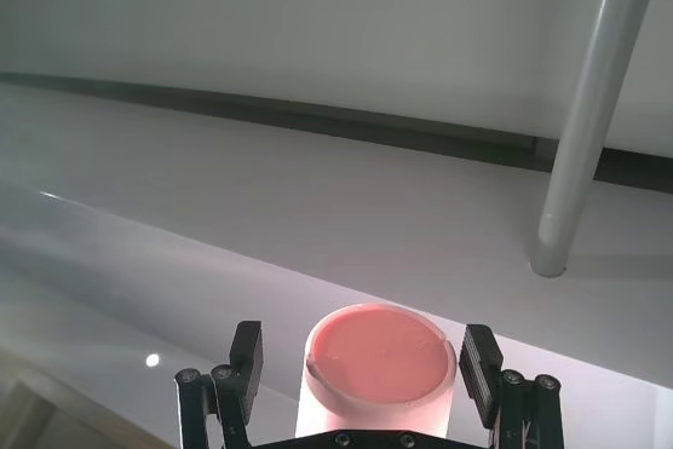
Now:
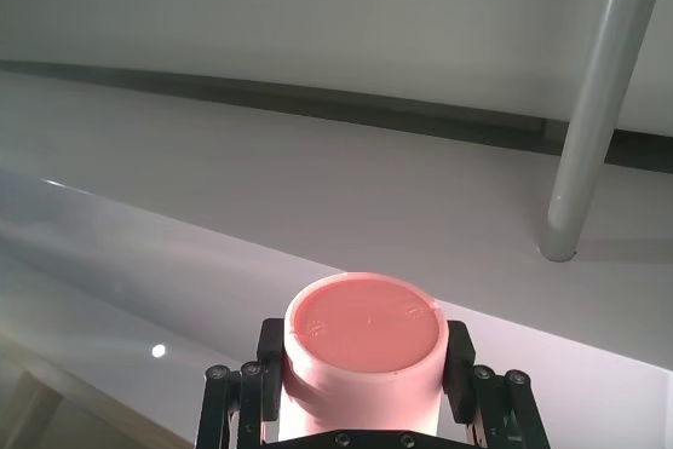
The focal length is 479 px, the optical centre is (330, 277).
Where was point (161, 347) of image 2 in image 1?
[155, 357]
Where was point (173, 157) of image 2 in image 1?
[171, 170]
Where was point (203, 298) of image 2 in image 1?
[200, 309]
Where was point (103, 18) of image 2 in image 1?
[103, 32]
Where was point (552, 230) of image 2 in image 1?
[543, 247]
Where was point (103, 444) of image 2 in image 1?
out of view
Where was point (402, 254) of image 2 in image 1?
[397, 269]
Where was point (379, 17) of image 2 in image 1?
[375, 37]
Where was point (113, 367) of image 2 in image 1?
[108, 377]
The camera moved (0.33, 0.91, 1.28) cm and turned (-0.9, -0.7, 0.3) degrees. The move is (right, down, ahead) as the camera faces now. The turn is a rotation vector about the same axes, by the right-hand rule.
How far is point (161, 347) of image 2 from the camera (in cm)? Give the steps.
In image 1: (155, 357)
Lens distortion: small
Without the rotation = (155, 357) rotated by (0.9, 0.7, -0.3) degrees = (162, 350)
Disparity in y = 350 - 347 = 3 px, too small to triangulate
Depth ~ 136.8 cm
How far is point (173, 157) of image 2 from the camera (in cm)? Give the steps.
In image 1: (171, 170)
Lens distortion: small
Without the rotation = (171, 170) rotated by (0.9, 0.7, -0.3) degrees = (176, 163)
Disparity in y = 163 - 157 = 6 px, too small to triangulate
Depth ~ 101.0 cm
